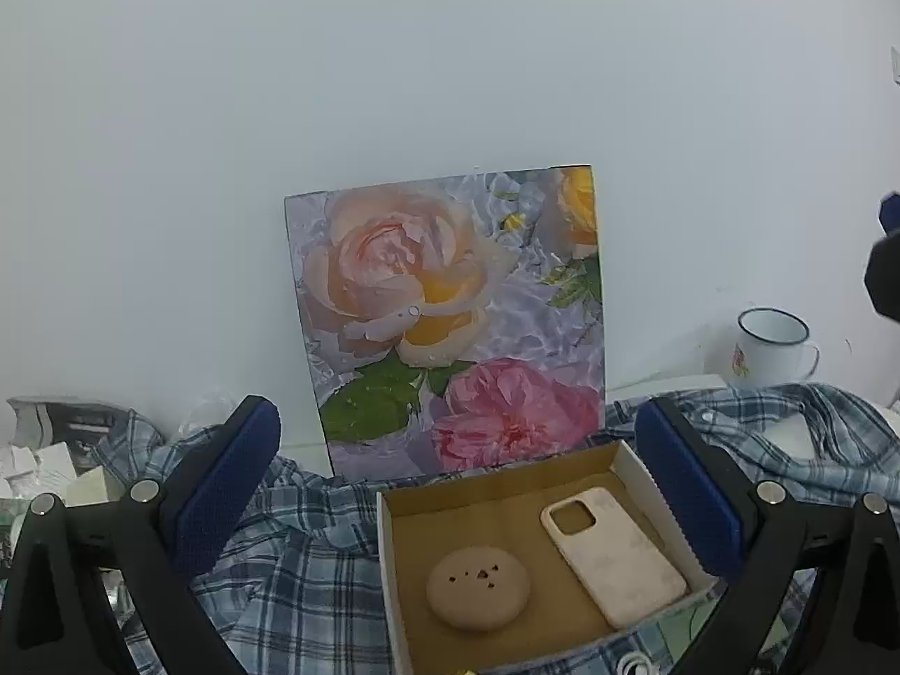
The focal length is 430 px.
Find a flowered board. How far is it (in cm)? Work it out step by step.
Location: (452, 299)
Edge pixels: (304, 341), (601, 306)
Apparent span = √((601 - 304)² + (341 - 306)²) = 299 px
Actual span ≈ 29.8 cm
Depth = focal length · actual span / apparent span = 430 · 29.8 / 299 = 42.9 cm
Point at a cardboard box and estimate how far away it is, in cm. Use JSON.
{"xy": [425, 524], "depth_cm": 35.2}
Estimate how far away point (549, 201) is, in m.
0.407
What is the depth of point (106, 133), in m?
0.343
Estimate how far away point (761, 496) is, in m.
0.057
